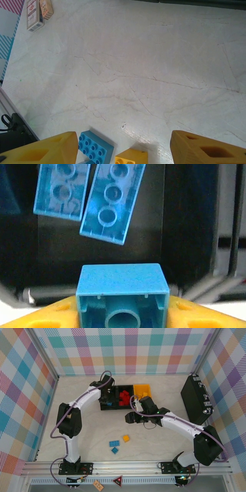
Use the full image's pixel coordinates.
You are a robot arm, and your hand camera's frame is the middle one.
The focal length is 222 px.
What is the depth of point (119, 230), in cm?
15.4
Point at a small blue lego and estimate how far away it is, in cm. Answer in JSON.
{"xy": [122, 283], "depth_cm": 7.4}
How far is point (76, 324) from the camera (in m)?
0.068
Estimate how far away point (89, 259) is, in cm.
17.6
